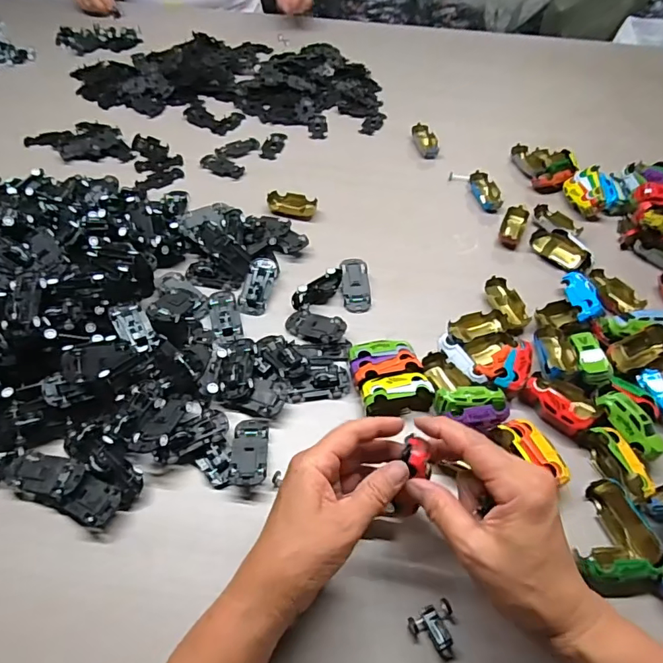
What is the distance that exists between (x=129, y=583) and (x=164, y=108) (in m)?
0.683

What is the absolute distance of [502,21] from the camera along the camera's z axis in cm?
190.1

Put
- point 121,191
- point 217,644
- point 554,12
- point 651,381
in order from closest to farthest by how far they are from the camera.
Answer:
1. point 217,644
2. point 651,381
3. point 121,191
4. point 554,12

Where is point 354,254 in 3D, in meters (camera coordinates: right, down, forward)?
(0.028, -0.093, 0.569)

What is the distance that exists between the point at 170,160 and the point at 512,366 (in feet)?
1.761

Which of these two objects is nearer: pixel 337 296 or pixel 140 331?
pixel 140 331

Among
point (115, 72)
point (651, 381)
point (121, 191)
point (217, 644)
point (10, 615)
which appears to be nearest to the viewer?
point (217, 644)

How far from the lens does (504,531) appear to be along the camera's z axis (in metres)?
0.275

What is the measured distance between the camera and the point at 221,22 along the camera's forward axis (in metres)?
0.968

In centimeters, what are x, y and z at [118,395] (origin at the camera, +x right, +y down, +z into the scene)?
(-19.0, 5.7, 42.2)

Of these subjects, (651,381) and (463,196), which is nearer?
(651,381)

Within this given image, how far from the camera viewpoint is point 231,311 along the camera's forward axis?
1.640ft

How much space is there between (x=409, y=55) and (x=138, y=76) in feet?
1.708

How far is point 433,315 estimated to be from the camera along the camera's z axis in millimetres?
514

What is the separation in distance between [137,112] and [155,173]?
0.549 feet

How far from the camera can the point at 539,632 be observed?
263mm

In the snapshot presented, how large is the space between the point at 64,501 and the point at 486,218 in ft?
1.833

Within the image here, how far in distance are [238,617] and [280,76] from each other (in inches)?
30.22

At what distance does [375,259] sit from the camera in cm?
56.6

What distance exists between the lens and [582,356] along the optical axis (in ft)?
1.486

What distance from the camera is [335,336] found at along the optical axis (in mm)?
472

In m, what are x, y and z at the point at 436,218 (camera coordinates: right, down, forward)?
(0.138, -0.149, 0.621)

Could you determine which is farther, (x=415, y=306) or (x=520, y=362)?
(x=415, y=306)
